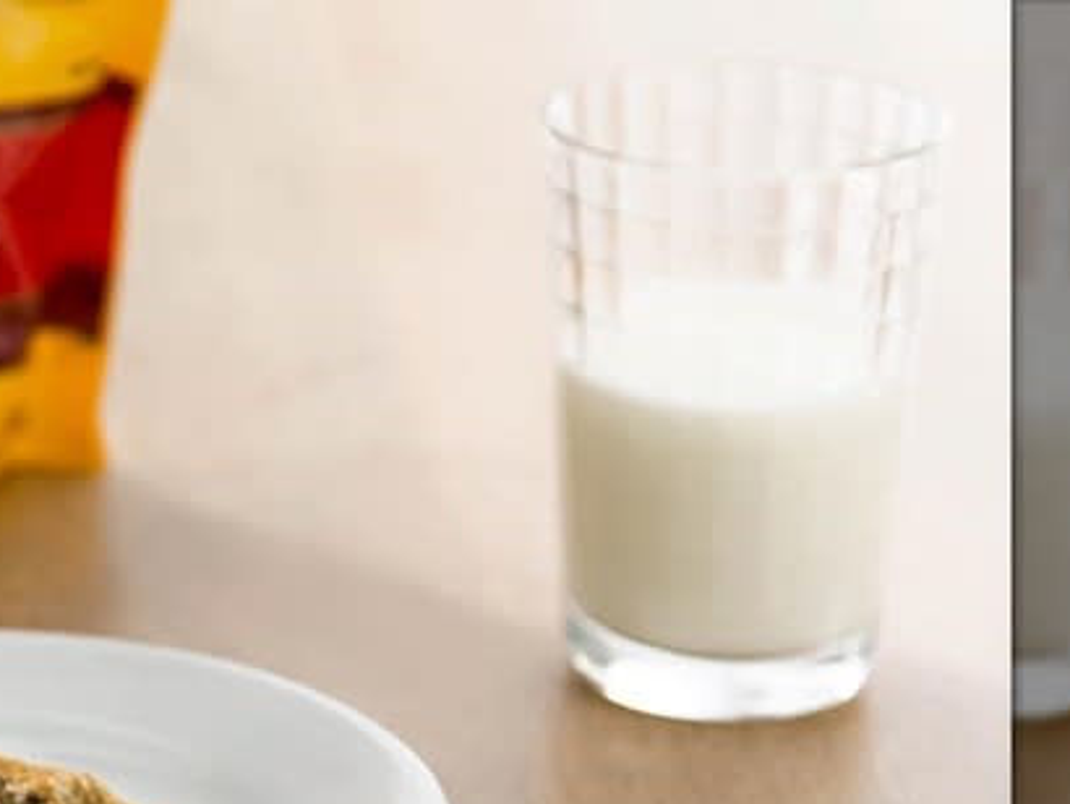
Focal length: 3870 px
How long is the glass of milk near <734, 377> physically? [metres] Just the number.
0.125

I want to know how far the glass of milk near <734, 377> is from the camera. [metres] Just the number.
0.729

